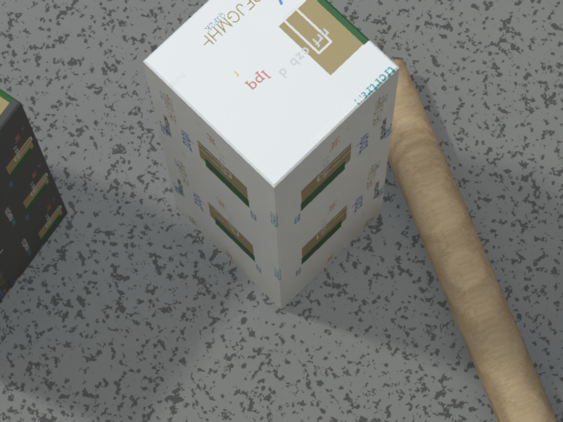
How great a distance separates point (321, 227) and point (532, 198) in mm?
131

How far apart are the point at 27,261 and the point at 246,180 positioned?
0.200 metres

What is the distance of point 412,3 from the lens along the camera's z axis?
3.241 feet

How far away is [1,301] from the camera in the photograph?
0.950 m

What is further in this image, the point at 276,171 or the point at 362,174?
the point at 362,174

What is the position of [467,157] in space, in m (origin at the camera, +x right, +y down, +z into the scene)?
(0.087, -0.025, 0.967)

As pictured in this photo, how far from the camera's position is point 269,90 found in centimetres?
76.2

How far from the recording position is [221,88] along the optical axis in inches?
30.01

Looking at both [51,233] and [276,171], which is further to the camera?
[51,233]

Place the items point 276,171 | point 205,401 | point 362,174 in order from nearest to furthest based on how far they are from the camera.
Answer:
point 276,171 < point 362,174 < point 205,401

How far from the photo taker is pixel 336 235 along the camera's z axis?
91.8 cm

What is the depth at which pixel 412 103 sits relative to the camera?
3.115 ft

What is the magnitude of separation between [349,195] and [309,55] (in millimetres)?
120

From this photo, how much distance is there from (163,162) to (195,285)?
0.062 metres

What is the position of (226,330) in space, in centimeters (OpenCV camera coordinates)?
(-2.5, 5.5, 94.6)

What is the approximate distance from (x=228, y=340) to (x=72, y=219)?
0.305 feet

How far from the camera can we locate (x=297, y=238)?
0.854 meters

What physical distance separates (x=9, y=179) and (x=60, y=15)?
16.0 centimetres

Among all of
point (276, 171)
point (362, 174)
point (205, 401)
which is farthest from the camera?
point (205, 401)

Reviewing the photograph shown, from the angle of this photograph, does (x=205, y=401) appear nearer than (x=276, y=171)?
No

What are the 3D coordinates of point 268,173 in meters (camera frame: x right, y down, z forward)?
(-0.005, -0.014, 0.753)

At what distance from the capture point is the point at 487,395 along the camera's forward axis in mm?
923

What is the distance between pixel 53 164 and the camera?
0.969 metres
